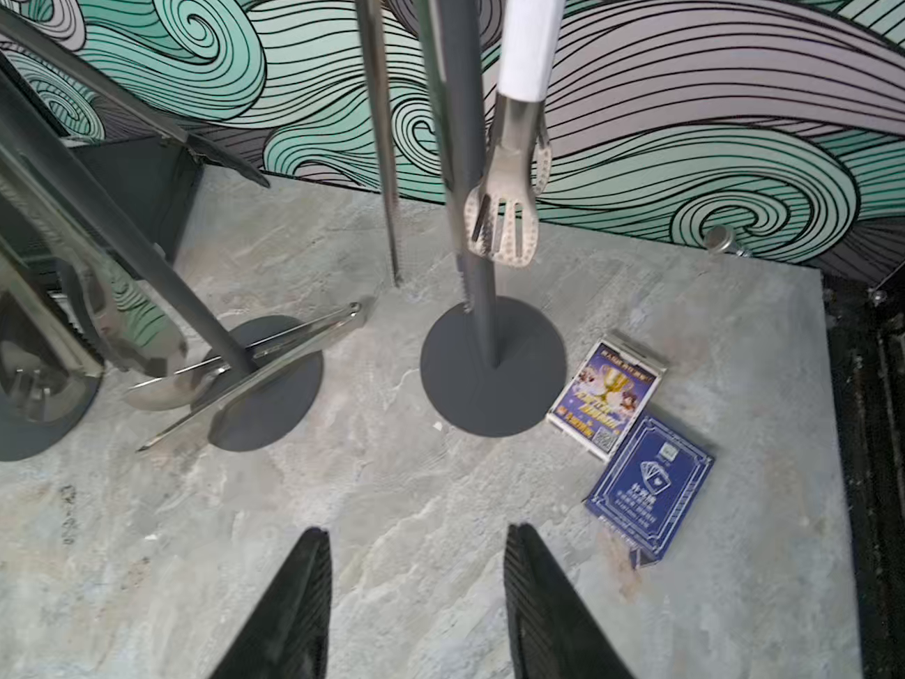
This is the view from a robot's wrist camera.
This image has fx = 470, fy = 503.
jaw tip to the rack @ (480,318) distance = 0.304m
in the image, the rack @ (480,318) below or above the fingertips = above
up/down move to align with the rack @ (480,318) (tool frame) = down: 0.112m
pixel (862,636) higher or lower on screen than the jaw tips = lower
